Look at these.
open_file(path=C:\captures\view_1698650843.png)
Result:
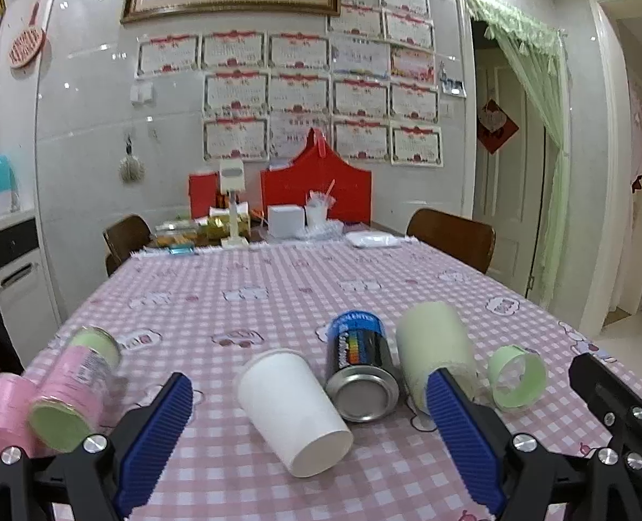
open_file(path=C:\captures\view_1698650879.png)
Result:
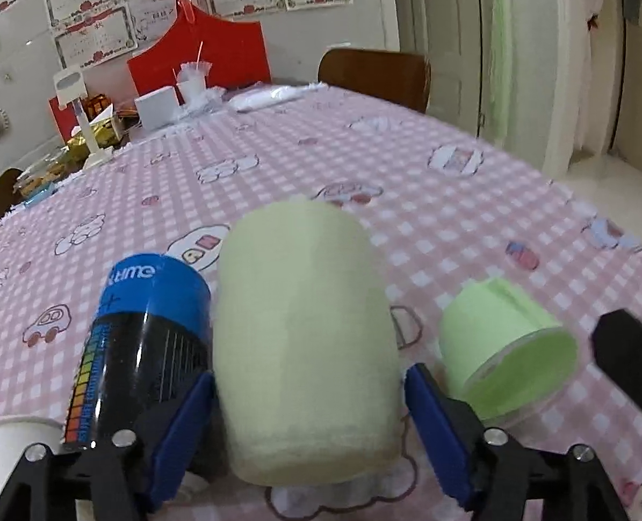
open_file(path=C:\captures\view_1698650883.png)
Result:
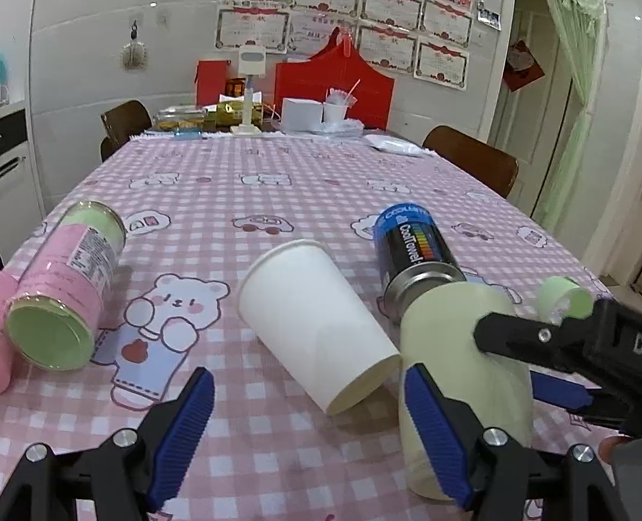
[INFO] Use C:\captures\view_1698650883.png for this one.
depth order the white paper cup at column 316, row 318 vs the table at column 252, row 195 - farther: The table
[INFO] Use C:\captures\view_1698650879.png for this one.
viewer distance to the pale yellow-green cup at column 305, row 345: 97 mm
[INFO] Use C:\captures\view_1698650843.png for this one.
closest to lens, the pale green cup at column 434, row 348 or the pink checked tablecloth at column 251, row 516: The pink checked tablecloth
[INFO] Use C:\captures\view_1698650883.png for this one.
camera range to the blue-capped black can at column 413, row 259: 229 mm
